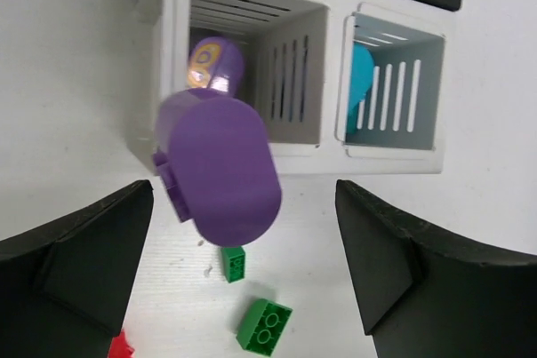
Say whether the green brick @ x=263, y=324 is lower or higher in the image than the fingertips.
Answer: Lower.
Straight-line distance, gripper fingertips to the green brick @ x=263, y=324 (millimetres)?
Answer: 220 millimetres.
